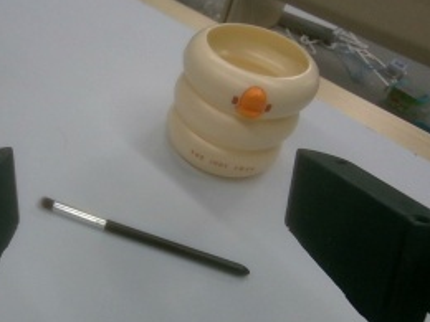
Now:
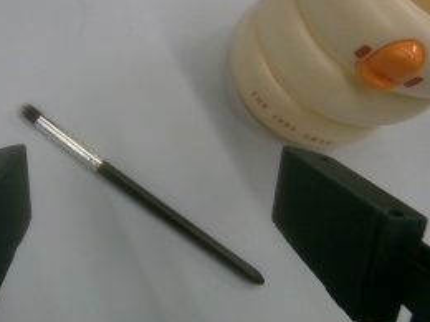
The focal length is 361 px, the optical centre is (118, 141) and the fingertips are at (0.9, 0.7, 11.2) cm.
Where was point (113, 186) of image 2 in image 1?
[118, 236]
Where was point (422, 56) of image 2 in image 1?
[263, 92]
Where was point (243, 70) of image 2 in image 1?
[180, 140]
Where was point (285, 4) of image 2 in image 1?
[188, 93]
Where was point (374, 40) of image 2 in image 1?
[237, 92]
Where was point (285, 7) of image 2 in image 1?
[189, 94]
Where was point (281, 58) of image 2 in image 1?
[198, 123]
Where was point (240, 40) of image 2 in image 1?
[172, 125]
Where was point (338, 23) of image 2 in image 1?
[216, 91]
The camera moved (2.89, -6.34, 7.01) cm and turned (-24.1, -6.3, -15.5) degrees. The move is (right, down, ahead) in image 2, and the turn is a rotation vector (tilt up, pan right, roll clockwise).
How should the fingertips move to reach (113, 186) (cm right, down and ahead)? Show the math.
Same point in image 1: (118, 236)
Lens distortion: small
With the camera's turn undone = (118, 236) rotated by (24.1, 6.3, 15.5) degrees = (153, 85)
Parallax in y = 85 - 186 = -101 px
Pixels from centre = 85 - 141 = -56 px
Depth = (focal length · move down - pixels from centre · move ahead) / parallax = (361 · (-6.34) - (-56) · 7.01) / (-101) = (-2288.74 - (-392.56)) / (-101) = -1896.18 / (-101) = 18.8 cm
Right of the camera = (x - centre x) · depth / focal length = (113 - 118) · 18.8 / 361 = -0.3 cm
Down from the camera = (y - centre y) · depth / focal length = (186 - 141) · 18.8 / 361 = 2.3 cm
From the fingertips = (right, down, depth) - fingertips = (-0.3, 2.3, 18.8) - (0.9, 0.7, 11.2) = (-1.2, 1.6, 7.6) cm
Between the fingers? no
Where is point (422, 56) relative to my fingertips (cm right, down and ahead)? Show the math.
Same point in image 1: (263, 92)
Lens distortion: small
With the camera's turn undone = (263, 92) rotated by (24.1, 6.3, 15.5) degrees = (369, -30)
Parallax in y = -30 - 56 = -86 px
Pixels from centre = -30 - 141 = -171 px
Depth = (focal length · move down - pixels from centre · move ahead) / parallax = (361 · (-6.34) - (-171) · 7.01) / (-86) = (-2288.74 - (-1198.71)) / (-86) = -1090.03 / (-86) = 12.7 cm
Right of the camera = (x - centre x) · depth / focal length = (422 - 118) · 12.7 / 361 = 10.7 cm
Down from the camera = (y - centre y) · depth / focal length = (56 - 141) · 12.7 / 361 = -3.0 cm
From the fingertips = (right, down, depth) - fingertips = (10.7, -3.0, 12.7) - (0.9, 0.7, 11.2) = (9.8, -3.7, 1.5) cm
Between the fingers? no
